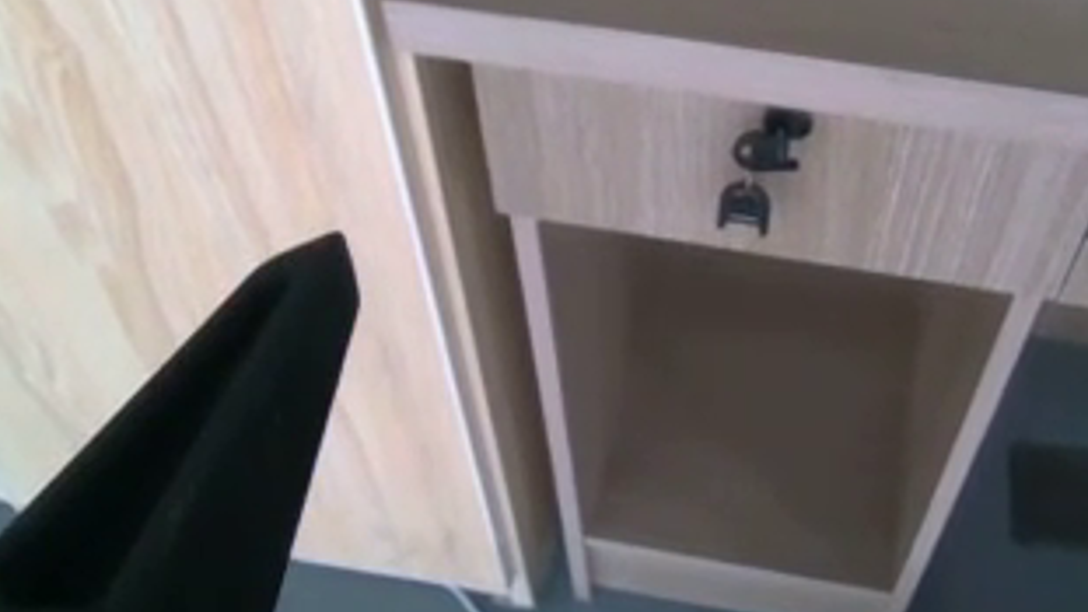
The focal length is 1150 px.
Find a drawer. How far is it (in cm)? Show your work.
Pixel: (918, 204)
Edge pixels: (487, 140), (1061, 225)
Apparent span = √((1061 - 487)² + (225 - 140)²) = 580 px
True span ≈ 27.6 cm
Depth = focal length × true span / apparent span = 1150 × 27.6 / 580 = 54.7 cm
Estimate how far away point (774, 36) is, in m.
0.47
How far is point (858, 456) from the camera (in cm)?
103.5
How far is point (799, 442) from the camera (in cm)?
104.2
